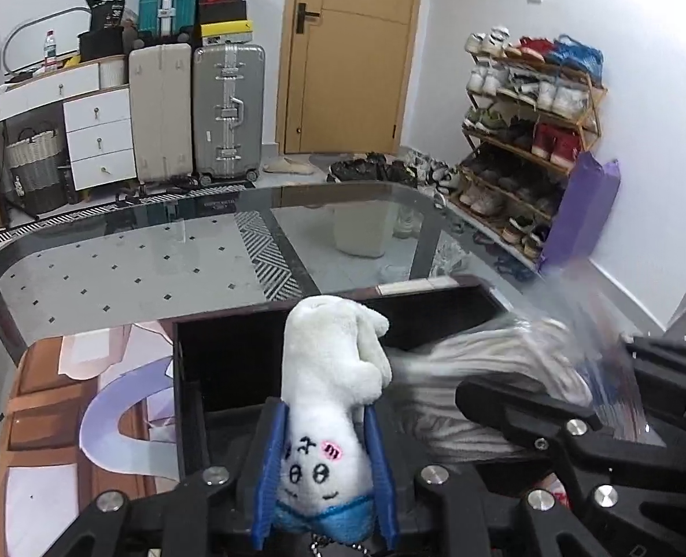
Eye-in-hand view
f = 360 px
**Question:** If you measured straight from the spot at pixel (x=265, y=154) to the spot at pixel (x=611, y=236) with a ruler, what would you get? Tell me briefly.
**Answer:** About 2.01 m, straight-line.

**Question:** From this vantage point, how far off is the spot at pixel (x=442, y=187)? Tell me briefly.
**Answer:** 1.91 m from the camera.

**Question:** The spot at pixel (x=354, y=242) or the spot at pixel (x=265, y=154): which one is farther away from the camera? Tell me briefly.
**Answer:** The spot at pixel (x=265, y=154) is further away.

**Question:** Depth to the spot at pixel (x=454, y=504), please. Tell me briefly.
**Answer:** 0.06 m.

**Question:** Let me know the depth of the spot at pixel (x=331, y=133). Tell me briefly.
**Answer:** Close to 2.32 m.

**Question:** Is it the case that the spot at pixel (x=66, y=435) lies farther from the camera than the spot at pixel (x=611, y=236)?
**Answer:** No.

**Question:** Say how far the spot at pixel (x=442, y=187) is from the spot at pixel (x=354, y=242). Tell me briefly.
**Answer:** About 1.60 m, straight-line.

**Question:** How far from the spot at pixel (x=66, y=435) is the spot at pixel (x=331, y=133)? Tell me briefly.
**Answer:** Estimated: 2.44 m.

